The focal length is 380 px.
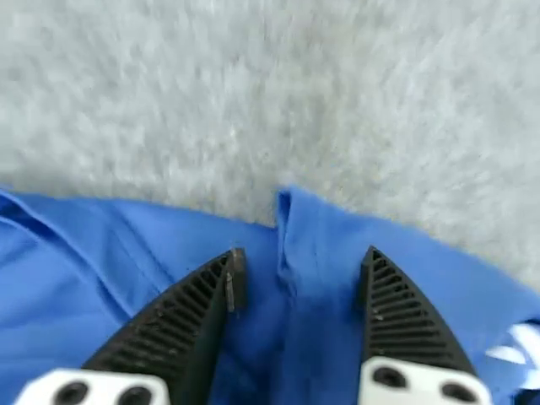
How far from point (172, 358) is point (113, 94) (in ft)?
0.288

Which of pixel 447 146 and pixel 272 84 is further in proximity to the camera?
pixel 447 146

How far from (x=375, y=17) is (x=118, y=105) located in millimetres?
119

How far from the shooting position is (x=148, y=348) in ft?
0.282

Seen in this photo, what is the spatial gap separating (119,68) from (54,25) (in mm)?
23

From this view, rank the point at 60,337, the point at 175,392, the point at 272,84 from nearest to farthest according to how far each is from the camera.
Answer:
the point at 175,392 < the point at 60,337 < the point at 272,84

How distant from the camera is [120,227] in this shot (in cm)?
12.2

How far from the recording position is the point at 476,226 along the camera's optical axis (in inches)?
7.70

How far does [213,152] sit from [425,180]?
104mm

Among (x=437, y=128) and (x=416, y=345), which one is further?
(x=437, y=128)

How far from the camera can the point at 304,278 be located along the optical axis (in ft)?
0.426

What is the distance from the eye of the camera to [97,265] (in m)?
0.113

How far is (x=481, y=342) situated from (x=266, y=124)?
0.111 metres

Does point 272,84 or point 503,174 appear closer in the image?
point 272,84

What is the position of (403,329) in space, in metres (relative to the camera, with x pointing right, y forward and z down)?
(0.034, 0.090, 0.031)

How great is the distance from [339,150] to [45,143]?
110 mm

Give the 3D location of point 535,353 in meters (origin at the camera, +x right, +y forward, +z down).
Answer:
(0.099, 0.137, 0.056)

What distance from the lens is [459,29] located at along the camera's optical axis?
0.634 ft

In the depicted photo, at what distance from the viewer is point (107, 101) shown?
0.128m

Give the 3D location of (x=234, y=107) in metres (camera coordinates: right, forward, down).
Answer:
(-0.010, 0.145, -0.034)

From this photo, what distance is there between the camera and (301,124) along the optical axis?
0.512 ft

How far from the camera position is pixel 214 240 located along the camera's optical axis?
0.424ft

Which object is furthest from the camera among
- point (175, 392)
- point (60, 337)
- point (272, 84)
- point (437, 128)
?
point (437, 128)
